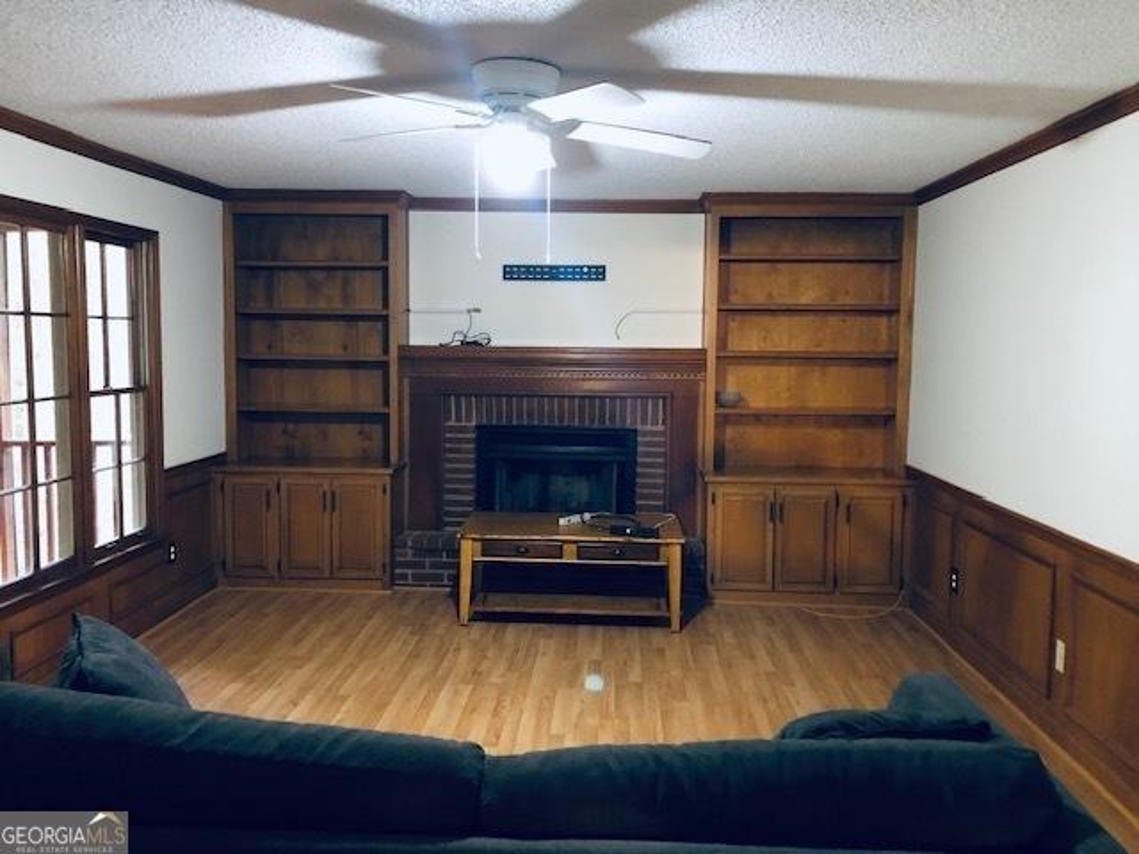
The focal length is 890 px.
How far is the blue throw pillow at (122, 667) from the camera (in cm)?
187.5
